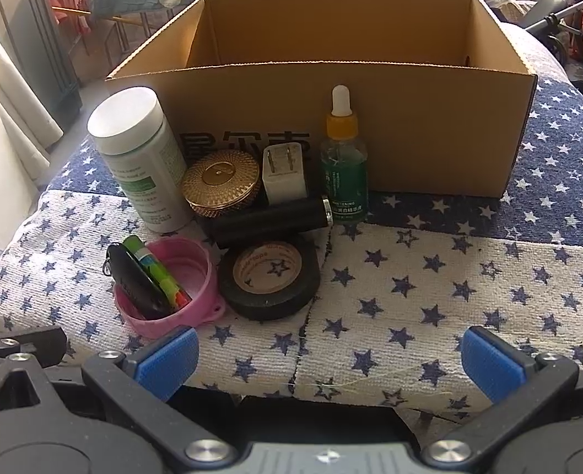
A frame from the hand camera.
**How far into the scene is point (95, 53), counting from the camera, in mm?**
1871

**Could you work out the distance between point (313, 277) and point (487, 121), in mm?**
163

**What's the range from the camera to point (209, 105), in mm?**
294

**Point (109, 17) — depth, in mm?**
1840

**What's the camera's distance to point (487, 121), in mm?**
262

**4000 millimeters: is point (128, 38) farther than that from the camera? Return a boolean.**
False

**Tell me the distance from the viewpoint to point (313, 277). Measure in mm.**
264

